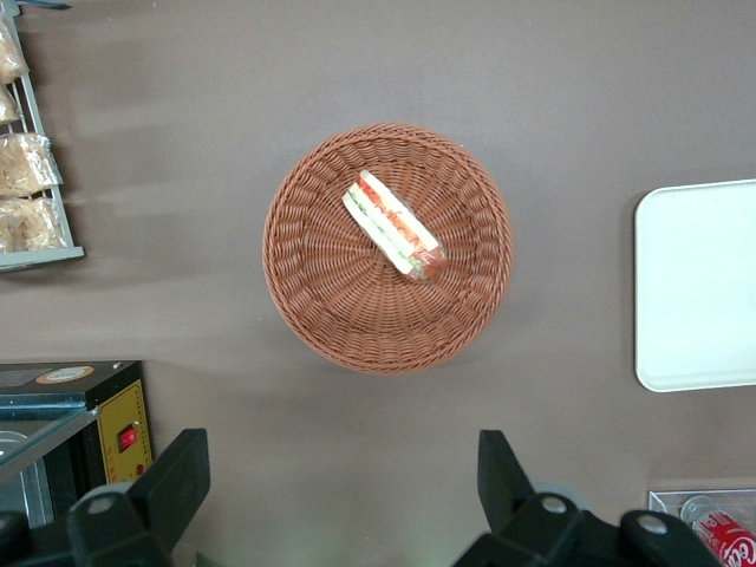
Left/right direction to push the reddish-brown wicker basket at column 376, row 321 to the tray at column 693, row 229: right.
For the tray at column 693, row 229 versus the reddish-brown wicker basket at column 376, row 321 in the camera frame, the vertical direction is up.
